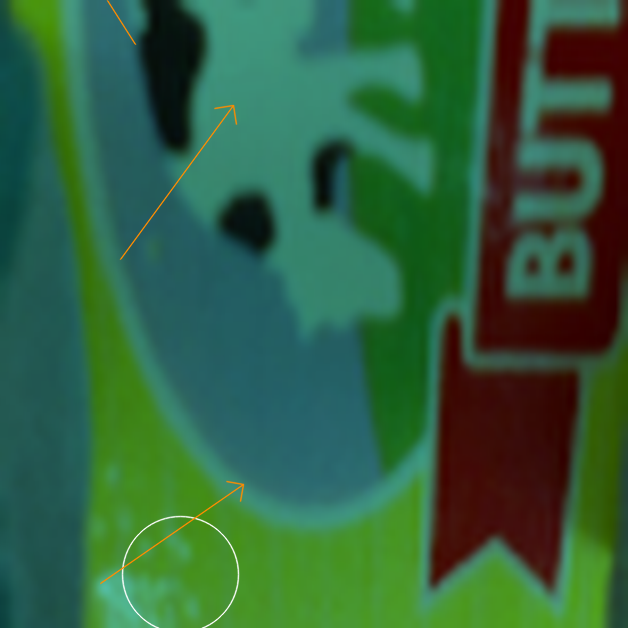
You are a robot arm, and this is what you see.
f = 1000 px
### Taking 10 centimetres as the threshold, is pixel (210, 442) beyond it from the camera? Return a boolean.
False

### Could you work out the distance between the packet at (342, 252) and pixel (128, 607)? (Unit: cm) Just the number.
3.2

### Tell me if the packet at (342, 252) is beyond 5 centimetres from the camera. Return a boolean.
True

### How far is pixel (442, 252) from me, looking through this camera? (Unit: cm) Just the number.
7.7

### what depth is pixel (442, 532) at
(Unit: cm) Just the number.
8.7

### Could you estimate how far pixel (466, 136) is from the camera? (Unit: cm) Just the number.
7.3

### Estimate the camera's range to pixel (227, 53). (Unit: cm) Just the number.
7.1

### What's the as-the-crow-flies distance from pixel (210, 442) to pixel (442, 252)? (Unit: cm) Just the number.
2.2

